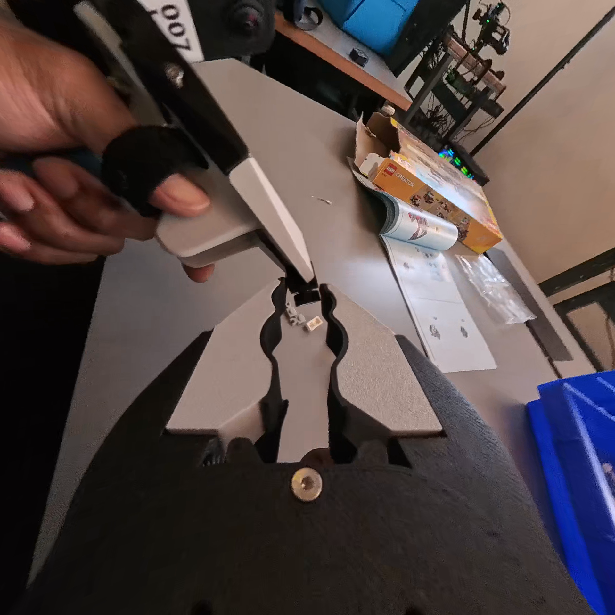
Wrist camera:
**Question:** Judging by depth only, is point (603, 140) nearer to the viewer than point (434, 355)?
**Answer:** No.

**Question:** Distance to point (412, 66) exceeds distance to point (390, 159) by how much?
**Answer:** ~103.1 inches.

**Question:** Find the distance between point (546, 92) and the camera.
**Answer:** ~88.5 inches.

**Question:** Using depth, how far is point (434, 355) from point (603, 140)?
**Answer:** ~116.6 inches.

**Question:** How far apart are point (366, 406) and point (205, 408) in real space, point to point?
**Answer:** ~1.7 inches.

